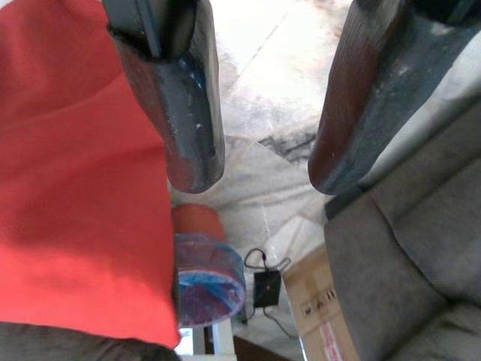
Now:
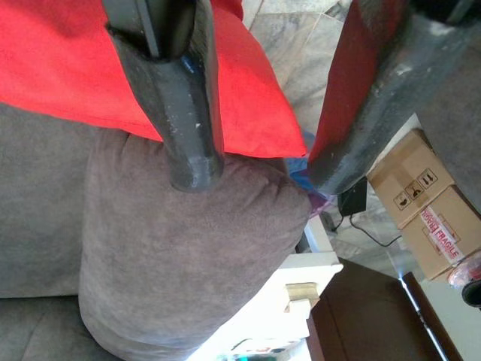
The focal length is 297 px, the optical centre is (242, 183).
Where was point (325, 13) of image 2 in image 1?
[258, 142]
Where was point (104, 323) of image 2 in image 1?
out of view
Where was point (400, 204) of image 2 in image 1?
[305, 312]
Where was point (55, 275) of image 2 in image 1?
out of view
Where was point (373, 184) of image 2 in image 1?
[287, 284]
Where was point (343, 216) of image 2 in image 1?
[255, 308]
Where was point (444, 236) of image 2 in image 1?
[335, 354]
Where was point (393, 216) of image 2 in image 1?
[298, 321]
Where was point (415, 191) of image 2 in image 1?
[319, 303]
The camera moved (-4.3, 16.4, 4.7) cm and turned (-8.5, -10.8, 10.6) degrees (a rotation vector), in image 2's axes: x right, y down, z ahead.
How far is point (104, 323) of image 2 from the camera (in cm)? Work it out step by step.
Same point in image 1: out of view, so can't triangulate
Estimated depth: about 53.2 cm
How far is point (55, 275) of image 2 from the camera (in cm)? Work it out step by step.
Same point in image 1: out of view, so can't triangulate
Estimated depth: about 55.1 cm
